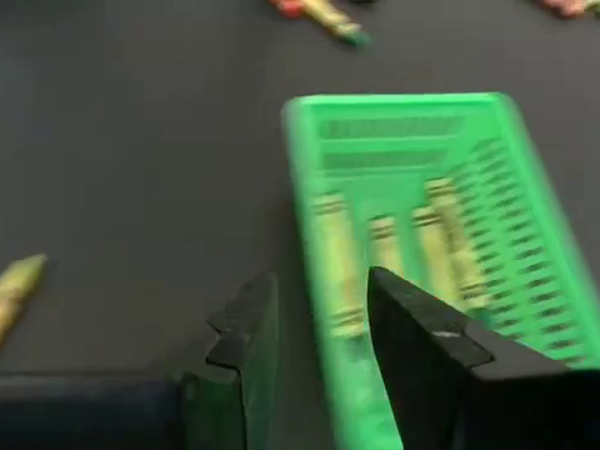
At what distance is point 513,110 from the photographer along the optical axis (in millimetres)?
293

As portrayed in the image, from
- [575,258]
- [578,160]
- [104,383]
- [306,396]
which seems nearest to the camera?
[104,383]

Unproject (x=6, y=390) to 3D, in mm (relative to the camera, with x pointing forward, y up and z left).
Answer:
(36, -15, 27)

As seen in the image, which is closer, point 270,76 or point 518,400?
point 518,400

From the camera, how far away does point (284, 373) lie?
19.6 centimetres

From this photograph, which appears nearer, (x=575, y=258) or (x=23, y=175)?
(x=23, y=175)

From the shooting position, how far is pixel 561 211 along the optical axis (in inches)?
10.38

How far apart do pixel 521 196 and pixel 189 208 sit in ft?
0.55

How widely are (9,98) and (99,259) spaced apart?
0.389 feet

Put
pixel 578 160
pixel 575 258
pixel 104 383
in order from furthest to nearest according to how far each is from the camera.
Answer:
pixel 578 160
pixel 575 258
pixel 104 383

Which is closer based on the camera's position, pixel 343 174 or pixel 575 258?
pixel 343 174

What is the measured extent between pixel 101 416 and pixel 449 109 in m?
0.21

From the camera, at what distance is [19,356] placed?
0.18 meters

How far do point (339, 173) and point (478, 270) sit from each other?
0.09 metres

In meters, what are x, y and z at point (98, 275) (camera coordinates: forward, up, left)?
(0.199, -0.025, 0.101)

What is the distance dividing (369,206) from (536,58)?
20.5cm

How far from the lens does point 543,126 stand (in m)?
0.29

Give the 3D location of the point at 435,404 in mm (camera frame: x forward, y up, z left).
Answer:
(71, -31, -23)

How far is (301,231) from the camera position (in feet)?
0.74

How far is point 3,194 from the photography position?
0.678ft

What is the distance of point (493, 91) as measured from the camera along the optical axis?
29.7cm

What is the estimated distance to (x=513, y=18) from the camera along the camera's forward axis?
1.102 ft

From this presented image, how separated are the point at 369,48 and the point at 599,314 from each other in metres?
0.22
